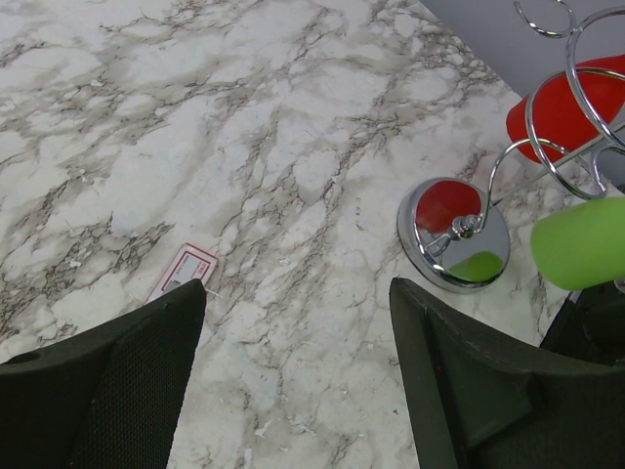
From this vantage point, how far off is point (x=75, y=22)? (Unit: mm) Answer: 431mm
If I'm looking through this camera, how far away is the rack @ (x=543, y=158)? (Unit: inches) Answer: 11.9in
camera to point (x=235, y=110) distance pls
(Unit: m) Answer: 0.448m
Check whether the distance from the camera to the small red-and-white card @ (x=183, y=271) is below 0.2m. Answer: nope
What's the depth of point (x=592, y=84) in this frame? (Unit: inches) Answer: 13.7in
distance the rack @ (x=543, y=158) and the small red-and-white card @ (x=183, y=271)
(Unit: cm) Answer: 32.0cm
